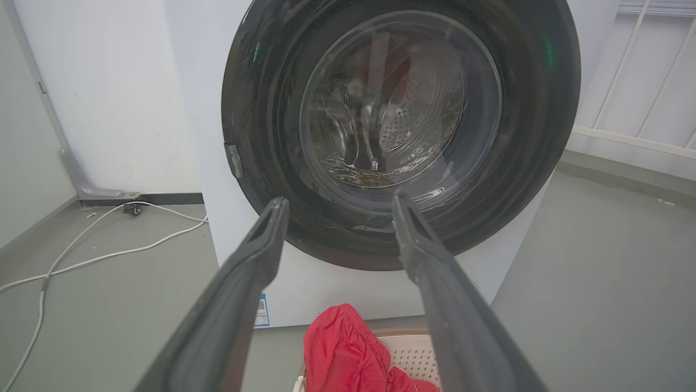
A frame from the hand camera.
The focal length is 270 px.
**Give me the depth of the basket at column 408, row 356. Roughly is fine.**
20 inches

**What's the camera's distance to pixel column 270, row 296? Roughly is fine.**
22 inches

**Find which of pixel column 505, row 135 and pixel column 524, row 49 lies farther from the camera.**
pixel column 505, row 135

**Which lies at a shorter distance from the camera: pixel column 292, row 111 or pixel column 171, row 220?**
pixel column 292, row 111

**please estimate depth for pixel column 266, row 171
Roughly is fine.**
16 inches

